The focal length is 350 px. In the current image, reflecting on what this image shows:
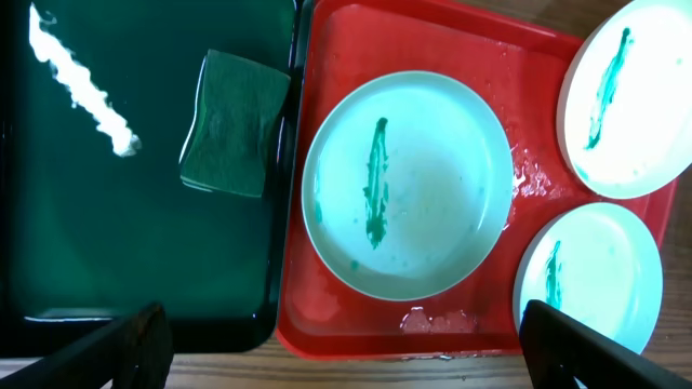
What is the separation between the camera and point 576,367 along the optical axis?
0.074m

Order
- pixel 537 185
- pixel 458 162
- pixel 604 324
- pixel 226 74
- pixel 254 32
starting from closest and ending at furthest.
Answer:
pixel 226 74
pixel 254 32
pixel 458 162
pixel 537 185
pixel 604 324

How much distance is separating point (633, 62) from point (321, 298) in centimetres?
35.8

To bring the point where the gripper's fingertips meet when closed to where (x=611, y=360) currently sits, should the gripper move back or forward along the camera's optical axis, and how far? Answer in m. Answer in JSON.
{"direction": "back", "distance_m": 0.031}

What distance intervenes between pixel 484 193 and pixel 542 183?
0.222ft

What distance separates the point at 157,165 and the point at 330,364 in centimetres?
21.7

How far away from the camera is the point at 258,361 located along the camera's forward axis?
0.957 feet

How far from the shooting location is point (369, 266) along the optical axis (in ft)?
0.992

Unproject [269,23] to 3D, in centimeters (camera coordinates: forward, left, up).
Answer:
(25.1, 5.5, 12.4)

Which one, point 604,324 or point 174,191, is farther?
point 604,324

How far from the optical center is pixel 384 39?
0.903 feet

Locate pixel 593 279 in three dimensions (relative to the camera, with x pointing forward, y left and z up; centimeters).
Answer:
(36.9, -26.1, -8.9)

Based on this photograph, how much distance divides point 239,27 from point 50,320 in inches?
9.59

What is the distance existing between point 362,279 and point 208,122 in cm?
17.2

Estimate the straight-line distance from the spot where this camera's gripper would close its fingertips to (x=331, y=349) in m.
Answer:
0.229

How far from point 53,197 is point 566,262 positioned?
443 millimetres

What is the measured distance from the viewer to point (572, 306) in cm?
36.5

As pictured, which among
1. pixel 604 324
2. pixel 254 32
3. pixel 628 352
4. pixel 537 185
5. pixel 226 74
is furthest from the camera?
pixel 604 324

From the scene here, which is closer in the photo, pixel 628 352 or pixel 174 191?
pixel 628 352

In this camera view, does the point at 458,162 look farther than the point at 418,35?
Yes

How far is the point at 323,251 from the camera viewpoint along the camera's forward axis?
10.98 inches

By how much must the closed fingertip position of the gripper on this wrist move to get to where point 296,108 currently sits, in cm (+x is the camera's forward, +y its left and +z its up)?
(14.7, 3.4, 9.4)

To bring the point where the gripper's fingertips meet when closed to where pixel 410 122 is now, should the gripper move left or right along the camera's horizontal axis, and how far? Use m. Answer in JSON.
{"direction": "right", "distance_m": 0.053}

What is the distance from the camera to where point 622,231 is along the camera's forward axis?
0.363 m

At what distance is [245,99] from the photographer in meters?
0.229

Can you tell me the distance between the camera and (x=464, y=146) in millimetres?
306

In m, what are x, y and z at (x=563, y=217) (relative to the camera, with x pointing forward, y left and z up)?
(0.335, -0.209, -0.021)
